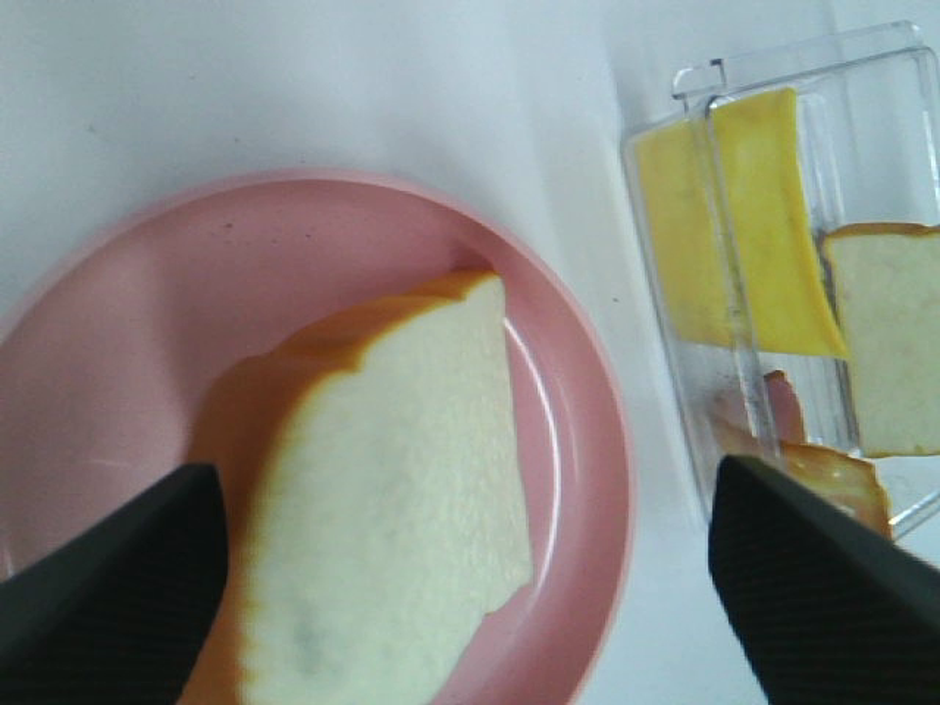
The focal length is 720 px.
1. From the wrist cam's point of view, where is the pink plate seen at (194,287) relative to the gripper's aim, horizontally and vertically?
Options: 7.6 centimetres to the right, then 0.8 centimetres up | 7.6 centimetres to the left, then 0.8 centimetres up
7.6 centimetres to the left, then 0.8 centimetres up
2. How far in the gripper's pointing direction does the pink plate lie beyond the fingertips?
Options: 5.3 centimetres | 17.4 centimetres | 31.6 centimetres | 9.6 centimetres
9.6 centimetres
